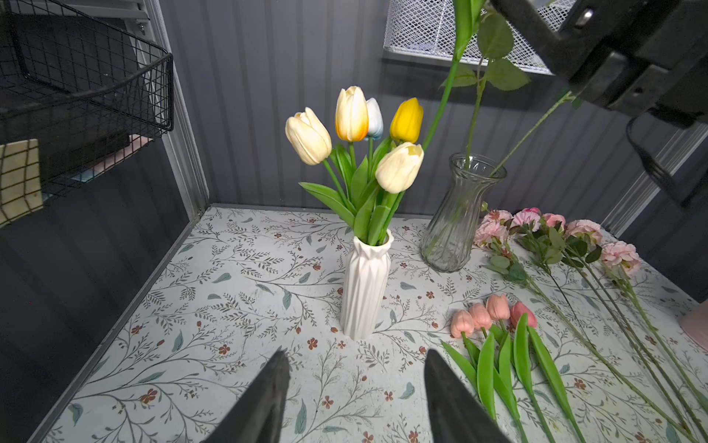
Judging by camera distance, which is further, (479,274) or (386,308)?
(479,274)

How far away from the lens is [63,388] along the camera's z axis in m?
0.335

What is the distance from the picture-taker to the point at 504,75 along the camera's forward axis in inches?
9.84

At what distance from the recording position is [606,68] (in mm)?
119

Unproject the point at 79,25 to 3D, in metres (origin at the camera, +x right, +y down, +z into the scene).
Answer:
(-0.382, -0.255, 0.344)

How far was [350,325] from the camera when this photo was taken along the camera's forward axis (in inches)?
14.76

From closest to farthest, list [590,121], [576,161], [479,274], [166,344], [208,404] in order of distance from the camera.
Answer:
[208,404] → [166,344] → [479,274] → [590,121] → [576,161]

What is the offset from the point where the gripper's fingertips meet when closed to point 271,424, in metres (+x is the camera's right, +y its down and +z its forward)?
(-0.026, 0.010, -0.017)

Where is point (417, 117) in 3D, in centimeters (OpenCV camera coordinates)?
(6.8, -10.3, 26.5)

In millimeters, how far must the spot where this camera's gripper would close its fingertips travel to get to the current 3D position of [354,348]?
317

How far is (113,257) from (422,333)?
53.0 centimetres

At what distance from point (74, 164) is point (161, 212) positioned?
0.352 m

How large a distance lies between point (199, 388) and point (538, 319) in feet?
1.846

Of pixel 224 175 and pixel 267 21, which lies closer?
pixel 267 21

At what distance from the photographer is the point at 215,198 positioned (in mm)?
649

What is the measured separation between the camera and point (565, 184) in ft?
2.216

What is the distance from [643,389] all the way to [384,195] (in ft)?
1.669

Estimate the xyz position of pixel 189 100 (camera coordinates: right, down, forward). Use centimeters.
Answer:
(-34.3, -23.4, 51.6)

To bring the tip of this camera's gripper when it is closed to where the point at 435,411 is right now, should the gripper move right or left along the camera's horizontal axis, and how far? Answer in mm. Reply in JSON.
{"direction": "right", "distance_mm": 27}

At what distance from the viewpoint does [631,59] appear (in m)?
0.115

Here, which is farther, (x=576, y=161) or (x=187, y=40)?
(x=576, y=161)

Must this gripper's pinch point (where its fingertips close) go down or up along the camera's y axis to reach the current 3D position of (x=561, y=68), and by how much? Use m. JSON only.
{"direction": "up", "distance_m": 0.129}

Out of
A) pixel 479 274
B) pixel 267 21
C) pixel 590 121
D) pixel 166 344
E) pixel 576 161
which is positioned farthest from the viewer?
pixel 576 161

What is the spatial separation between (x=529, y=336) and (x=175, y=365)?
0.547m

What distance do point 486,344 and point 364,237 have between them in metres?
0.260

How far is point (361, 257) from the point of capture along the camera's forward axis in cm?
30.8

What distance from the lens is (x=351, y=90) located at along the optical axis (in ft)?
0.749
